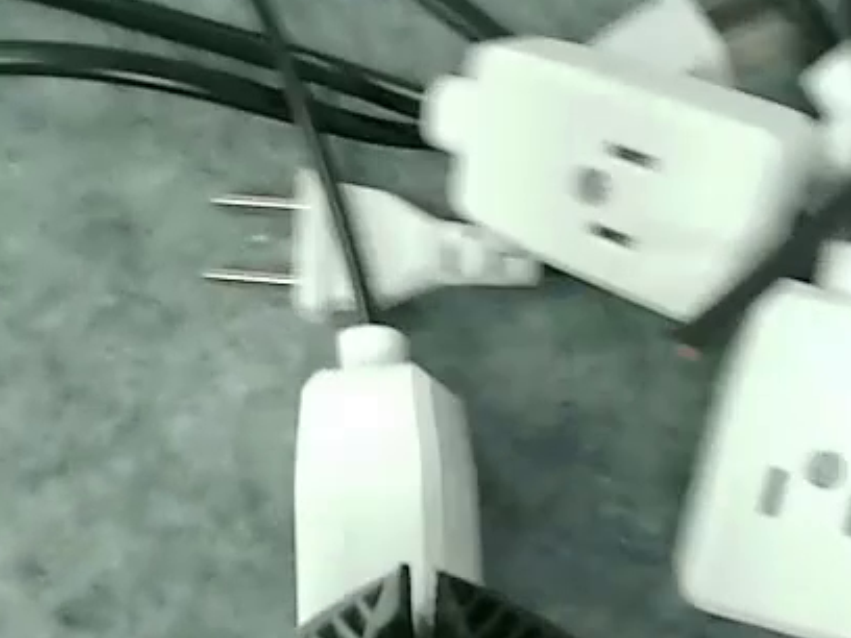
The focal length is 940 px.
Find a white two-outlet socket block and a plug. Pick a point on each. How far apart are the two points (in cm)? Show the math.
White two-outlet socket block: pixel (810, 501), depth ≈ 13.6 cm
Plug: pixel (647, 182), depth ≈ 13.7 cm
Difference across the image ≈ 5.2 cm
Depth difference = 13.7 - 13.6 = 0.1 cm
Total distance = sqrt(difference across the image^2 + depth difference^2) = sqrt(5.2^2 + 0.1^2) = 5.2 cm
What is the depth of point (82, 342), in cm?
16.1
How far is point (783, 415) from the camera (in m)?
0.136
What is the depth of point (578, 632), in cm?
15.6
